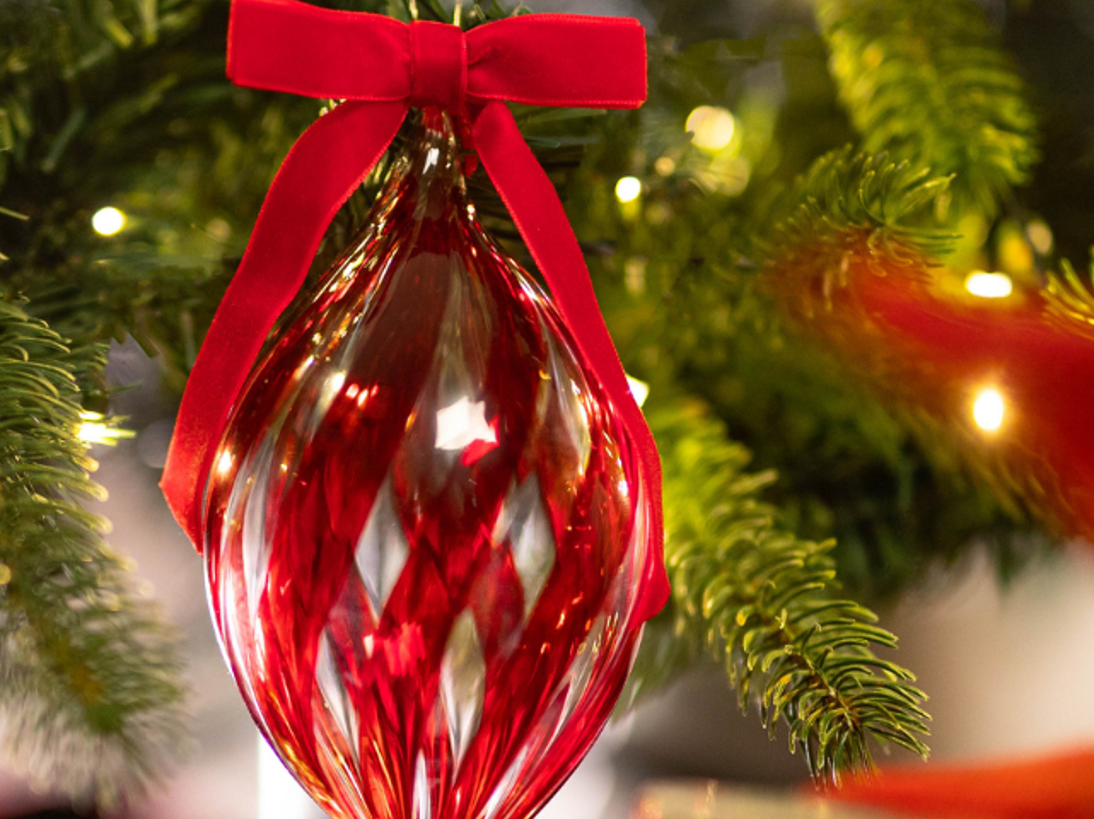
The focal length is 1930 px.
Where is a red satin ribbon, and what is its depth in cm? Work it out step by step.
Location: (360, 142)
Endpoints: (192, 540), (517, 16)
Span in the image = √((517 − 192)² + (540 − 16)²) = 617 px
Actual span ≈ 9.6 cm
Depth = focal length × actual span ÷ span in the image = 1930 × 9.6 ÷ 617 = 30.0 cm
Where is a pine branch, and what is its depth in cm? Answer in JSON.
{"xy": [31, 546], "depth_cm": 31.1}
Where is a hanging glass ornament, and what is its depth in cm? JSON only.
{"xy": [422, 453], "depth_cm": 28.1}
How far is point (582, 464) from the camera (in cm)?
28.7
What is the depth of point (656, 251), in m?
0.379
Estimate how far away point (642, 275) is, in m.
0.386
